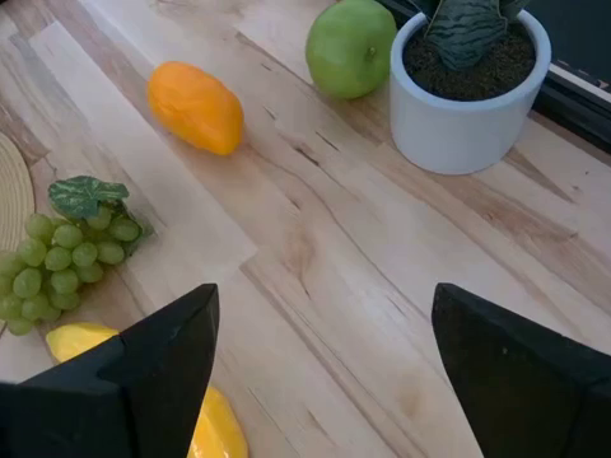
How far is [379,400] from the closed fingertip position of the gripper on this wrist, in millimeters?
173

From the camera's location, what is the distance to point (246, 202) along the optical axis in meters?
0.331

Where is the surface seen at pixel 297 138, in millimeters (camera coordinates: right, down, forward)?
(-7, -76, 348)

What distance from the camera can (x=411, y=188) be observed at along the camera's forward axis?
0.310 metres

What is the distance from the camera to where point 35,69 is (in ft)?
1.496

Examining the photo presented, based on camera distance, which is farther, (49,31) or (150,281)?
(49,31)

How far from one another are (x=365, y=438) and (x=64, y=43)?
20.21 inches

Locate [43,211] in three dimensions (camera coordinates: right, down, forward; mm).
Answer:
(-239, -16, 366)

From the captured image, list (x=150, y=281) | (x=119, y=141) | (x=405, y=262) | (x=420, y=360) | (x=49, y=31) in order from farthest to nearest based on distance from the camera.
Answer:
(x=49, y=31), (x=119, y=141), (x=150, y=281), (x=405, y=262), (x=420, y=360)

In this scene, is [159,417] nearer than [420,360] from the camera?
Yes

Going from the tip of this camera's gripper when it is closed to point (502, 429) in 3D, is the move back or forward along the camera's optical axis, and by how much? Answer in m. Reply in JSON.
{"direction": "back", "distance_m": 0.031}

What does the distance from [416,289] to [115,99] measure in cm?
34.3

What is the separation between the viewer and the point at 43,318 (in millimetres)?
302

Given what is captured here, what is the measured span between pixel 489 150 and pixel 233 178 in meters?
0.194

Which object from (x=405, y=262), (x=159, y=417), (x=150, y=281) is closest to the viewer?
(x=159, y=417)

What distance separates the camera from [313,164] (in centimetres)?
33.4

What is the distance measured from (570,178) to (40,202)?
43.7 cm

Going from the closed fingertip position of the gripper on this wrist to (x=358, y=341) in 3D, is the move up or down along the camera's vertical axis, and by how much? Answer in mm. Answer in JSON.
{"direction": "down", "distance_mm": 54}

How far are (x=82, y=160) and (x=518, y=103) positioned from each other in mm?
364

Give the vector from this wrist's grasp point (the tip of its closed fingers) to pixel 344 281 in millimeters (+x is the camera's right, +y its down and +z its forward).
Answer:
(20, 18, 181)

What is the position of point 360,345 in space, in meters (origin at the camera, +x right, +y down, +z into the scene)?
(0.036, 0.076, 0.270)

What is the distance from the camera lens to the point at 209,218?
332 millimetres

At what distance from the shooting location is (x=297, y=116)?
14.09 inches

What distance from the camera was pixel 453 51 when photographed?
0.241 metres

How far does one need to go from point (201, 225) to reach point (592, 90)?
310 millimetres

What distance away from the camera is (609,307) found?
0.254m
